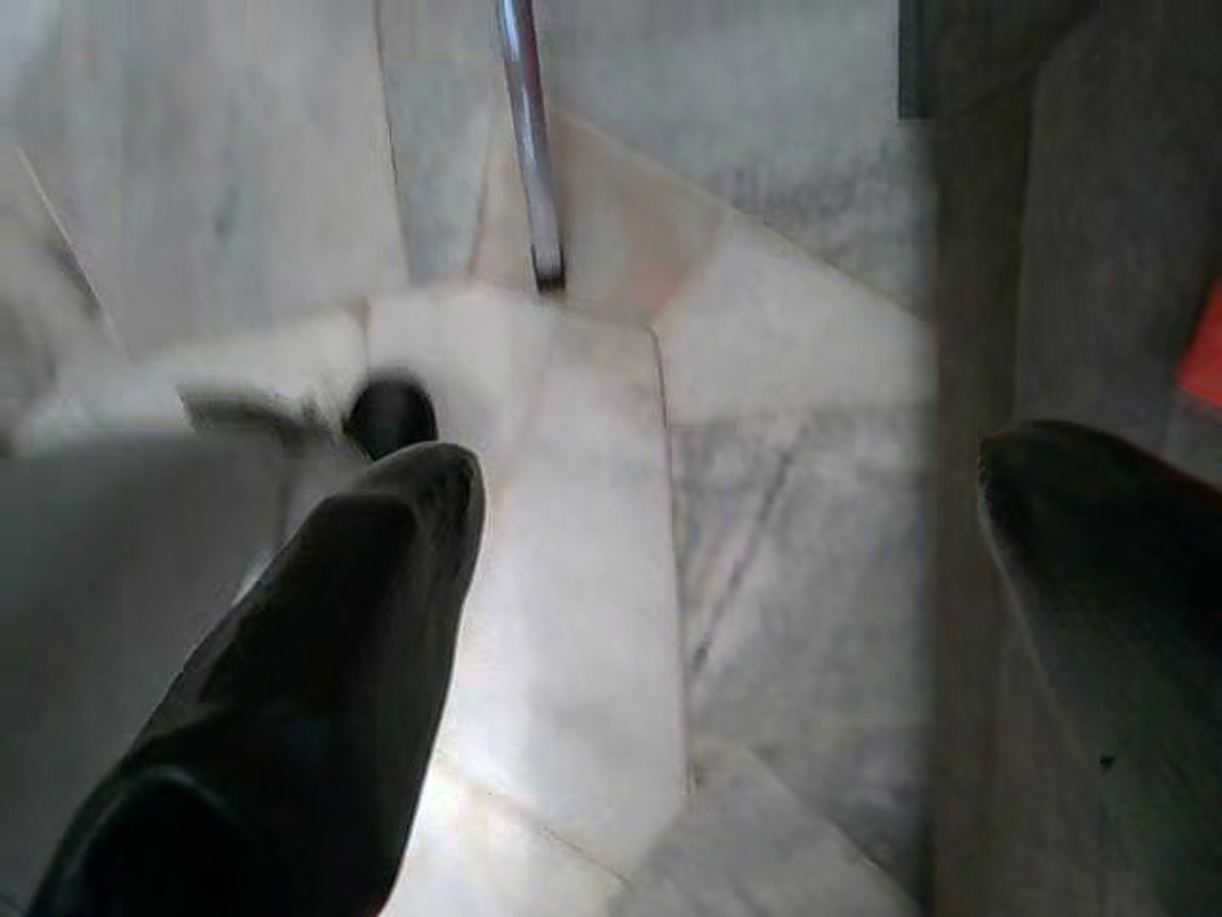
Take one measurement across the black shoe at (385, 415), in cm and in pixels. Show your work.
Real span ≈ 7.4 cm
Edge pixels: (344, 429), (431, 400)
Apparent span = sqrt((431 - 344)^2 + (429 - 400)^2) = 92 px
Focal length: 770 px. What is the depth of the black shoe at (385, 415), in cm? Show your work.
Depth = focal length * real span / apparent span = 770 * 7.4 / 92 = 61.9 cm
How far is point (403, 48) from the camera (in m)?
0.58
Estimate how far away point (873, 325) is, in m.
0.65
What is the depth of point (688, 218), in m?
0.62
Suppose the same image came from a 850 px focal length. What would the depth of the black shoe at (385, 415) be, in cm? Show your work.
Depth = focal length * real span / apparent span = 850 * 7.4 / 92 = 68.4 cm
